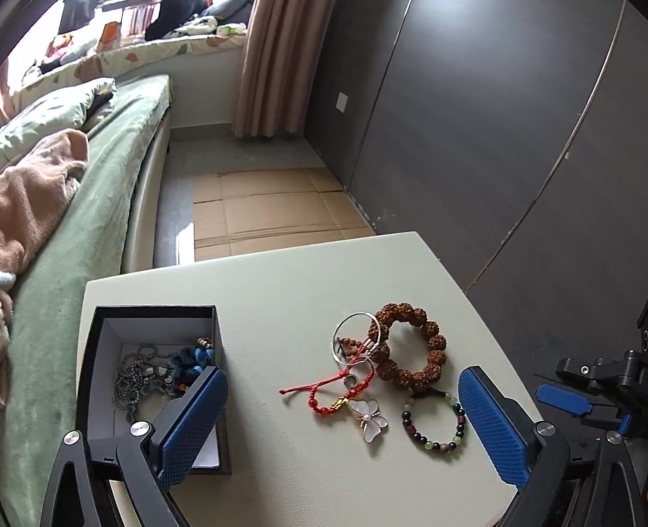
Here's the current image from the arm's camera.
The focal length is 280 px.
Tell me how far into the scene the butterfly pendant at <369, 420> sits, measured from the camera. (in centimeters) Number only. 20.4
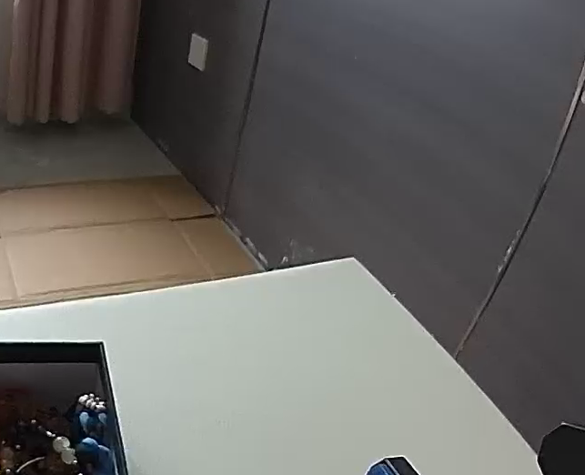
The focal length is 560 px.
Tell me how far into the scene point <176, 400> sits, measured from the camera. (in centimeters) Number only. 33.2
